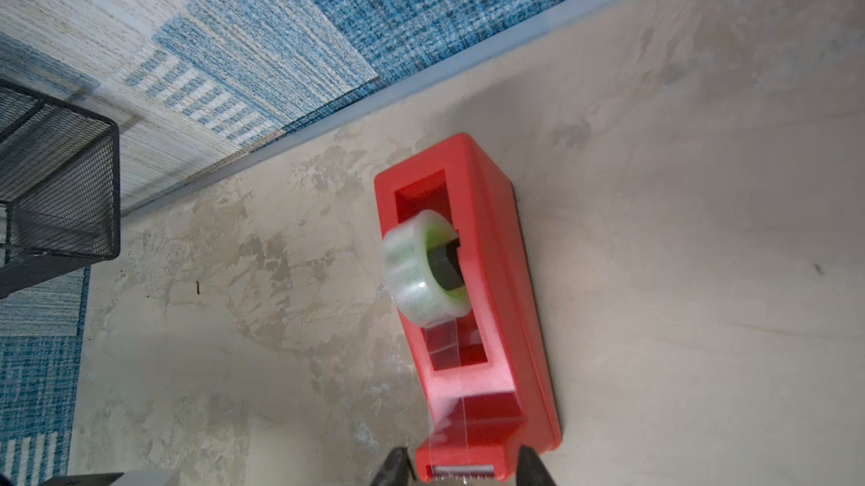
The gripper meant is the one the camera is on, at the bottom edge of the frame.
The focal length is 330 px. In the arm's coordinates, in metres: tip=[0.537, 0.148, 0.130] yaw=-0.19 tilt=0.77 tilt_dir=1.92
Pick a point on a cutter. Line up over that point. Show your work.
Cutter: pixel (463, 470)
Where the gripper would land: (524, 428)
Offset right in the picture ≈ -0.021 m
Offset up in the picture ≈ -0.015 m
Picture right, in the arm's axes = (cos(yaw), sin(yaw)) = (cos(-0.19), sin(-0.19)) = (0.982, -0.189)
Picture up, in the arm's axes = (-sin(yaw), cos(yaw)) = (0.189, 0.982)
Move = offset right × picture right + offset up × picture up = -0.021 × (0.982, -0.189) + (-0.015) × (0.189, 0.982) = (-0.023, -0.011) m
Goal = tip + move = (0.537, 0.148) + (-0.023, -0.011) = (0.514, 0.137) m
Distance to move = √((-0.023)² + (-0.011)²) = 0.025 m
Already lined up (within 0.02 m)? 0.025 ≥ 0.02, so no
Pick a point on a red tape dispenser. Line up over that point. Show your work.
Red tape dispenser: pixel (476, 308)
Where the gripper would land: (524, 428)
Offset right in the picture ≈ -0.017 m
Offset up in the picture ≈ 0.049 m
Picture right, in the arm's axes = (cos(yaw), sin(yaw)) = (cos(-0.19), sin(-0.19)) = (0.982, -0.189)
Picture up, in the arm's axes = (-sin(yaw), cos(yaw)) = (0.189, 0.982)
Move = offset right × picture right + offset up × picture up = -0.017 × (0.982, -0.189) + 0.049 × (0.189, 0.982) = (-0.007, 0.051) m
Goal = tip + move = (0.537, 0.148) + (-0.007, 0.051) = (0.530, 0.199) m
Distance to move = √((-0.007)² + 0.051²) = 0.051 m
Already lined up (within 0.02 m)? 0.051 ≥ 0.02, so no
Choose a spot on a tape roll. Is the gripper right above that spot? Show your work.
Tape roll: pixel (426, 269)
Where the gripper would land: (524, 428)
Offset right in the picture ≈ -0.032 m
Offset up in the picture ≈ 0.063 m
Picture right, in the arm's axes = (cos(yaw), sin(yaw)) = (cos(-0.19), sin(-0.19)) = (0.982, -0.189)
Picture up, in the arm's axes = (-sin(yaw), cos(yaw)) = (0.189, 0.982)
Move = offset right × picture right + offset up × picture up = -0.032 × (0.982, -0.189) + 0.063 × (0.189, 0.982) = (-0.020, 0.068) m
Goal = tip + move = (0.537, 0.148) + (-0.020, 0.068) = (0.517, 0.216) m
Distance to move = √((-0.020)² + 0.068²) = 0.071 m
Lined up (within 0.02 m)? 0.071 ≥ 0.02, so no
